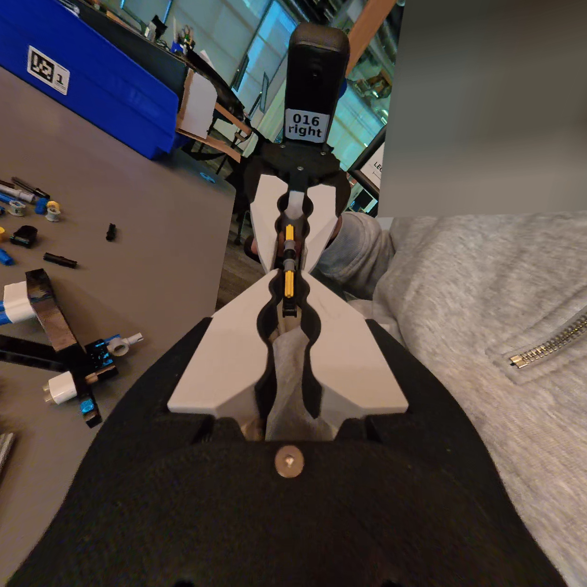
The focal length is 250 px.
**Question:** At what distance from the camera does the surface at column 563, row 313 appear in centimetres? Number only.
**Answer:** 13.3

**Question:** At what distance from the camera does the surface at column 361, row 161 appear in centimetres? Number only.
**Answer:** 67.4

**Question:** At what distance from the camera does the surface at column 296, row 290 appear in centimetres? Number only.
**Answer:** 13.3

